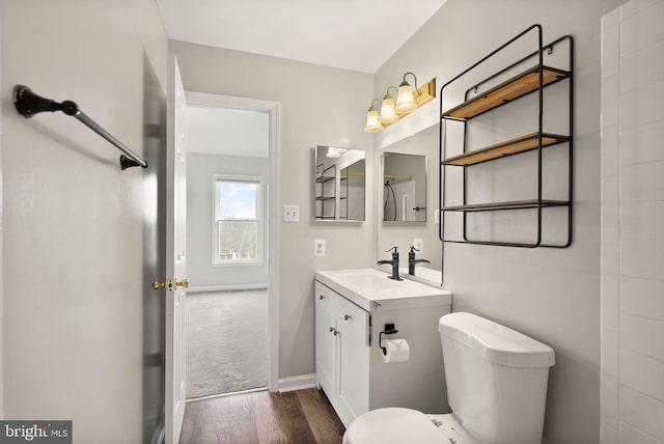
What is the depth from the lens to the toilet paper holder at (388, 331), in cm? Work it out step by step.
Edges: (393, 323), (380, 349)
Physical size across the line of sight ~ 13.9 cm
Apparent size = sqrt((393 - 380)**2 + (349 - 323)**2) = 29 px
Focal length ~ 320 px
Depth = focal length * physical size / apparent size = 320 * 13.9 / 29 = 153.4 cm
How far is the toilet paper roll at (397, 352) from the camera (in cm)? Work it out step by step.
Edges: (382, 351), (410, 351)
Physical size across the line of sight ~ 12.6 cm
Apparent size = 410 - 382 = 28 px
Depth = focal length * physical size / apparent size = 320 * 12.6 / 28 = 144.0 cm
